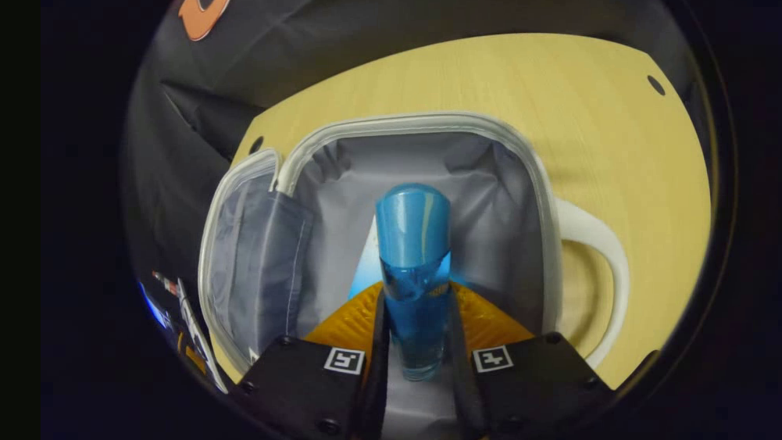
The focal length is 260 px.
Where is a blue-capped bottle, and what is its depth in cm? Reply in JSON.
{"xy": [410, 302], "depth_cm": 11.5}
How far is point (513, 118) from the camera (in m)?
0.291
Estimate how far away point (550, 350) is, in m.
0.065
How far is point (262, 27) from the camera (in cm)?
33.0
